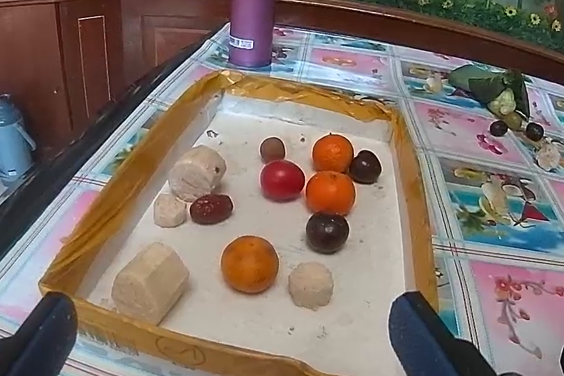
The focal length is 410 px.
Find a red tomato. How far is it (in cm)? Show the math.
Pixel: (280, 179)
Edge pixels: (260, 180), (305, 180)
Size in pixels = 305 − 260 = 45 px
True size ≈ 3.3 cm
Depth = focal length × true size / size in pixels = 410 × 3.3 / 45 = 30.1 cm
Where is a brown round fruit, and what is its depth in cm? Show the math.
Pixel: (250, 261)
Edge pixels: (220, 264), (278, 264)
Size in pixels = 278 − 220 = 58 px
True size ≈ 3.2 cm
Depth = focal length × true size / size in pixels = 410 × 3.2 / 58 = 22.6 cm
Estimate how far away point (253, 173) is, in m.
0.332
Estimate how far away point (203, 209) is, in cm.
27.2
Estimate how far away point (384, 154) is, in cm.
36.9
